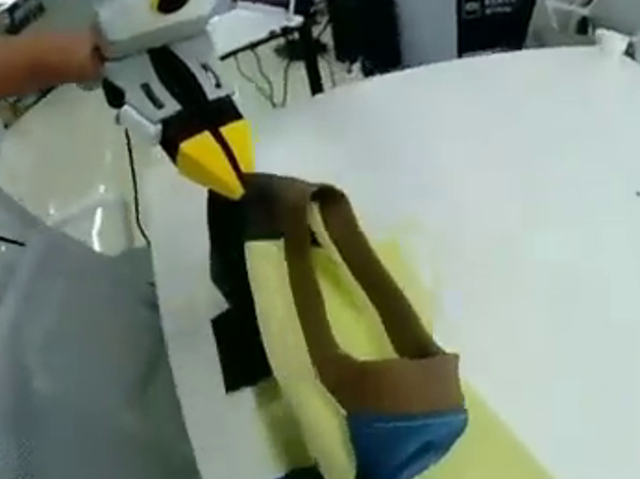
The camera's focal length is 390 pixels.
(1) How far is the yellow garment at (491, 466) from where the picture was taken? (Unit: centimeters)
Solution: 23.0 centimetres.
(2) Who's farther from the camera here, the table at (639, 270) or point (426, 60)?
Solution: Point (426, 60).
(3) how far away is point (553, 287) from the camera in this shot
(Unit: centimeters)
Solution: 32.5 centimetres.
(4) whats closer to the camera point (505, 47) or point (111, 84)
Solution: Point (111, 84).
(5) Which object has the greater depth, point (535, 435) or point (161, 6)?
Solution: Point (535, 435).
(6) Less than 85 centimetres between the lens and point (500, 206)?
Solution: Yes.
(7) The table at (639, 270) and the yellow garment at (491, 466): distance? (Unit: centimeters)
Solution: 27.2 centimetres.
